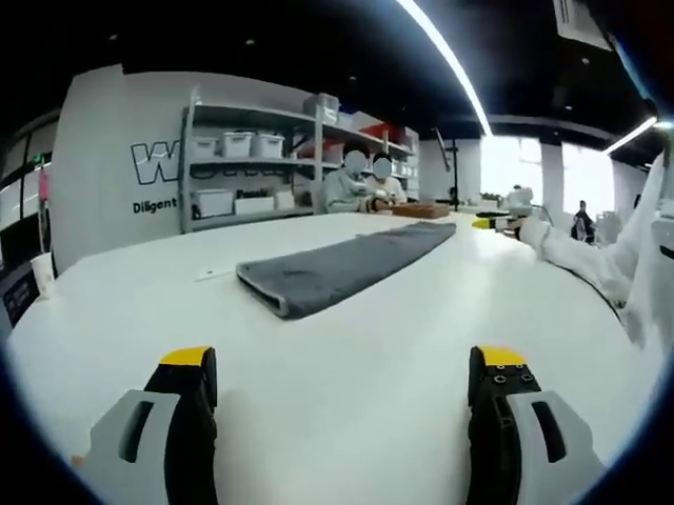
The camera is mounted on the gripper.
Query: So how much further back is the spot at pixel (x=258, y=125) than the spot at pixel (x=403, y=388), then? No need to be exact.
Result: ~228cm
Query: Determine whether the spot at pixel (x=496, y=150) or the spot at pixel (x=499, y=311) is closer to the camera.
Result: the spot at pixel (x=499, y=311)
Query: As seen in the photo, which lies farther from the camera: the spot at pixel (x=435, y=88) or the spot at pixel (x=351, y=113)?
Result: the spot at pixel (x=351, y=113)
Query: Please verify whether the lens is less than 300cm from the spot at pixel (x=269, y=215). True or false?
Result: true
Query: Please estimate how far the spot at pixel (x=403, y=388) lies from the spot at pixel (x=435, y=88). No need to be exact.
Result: ~442cm
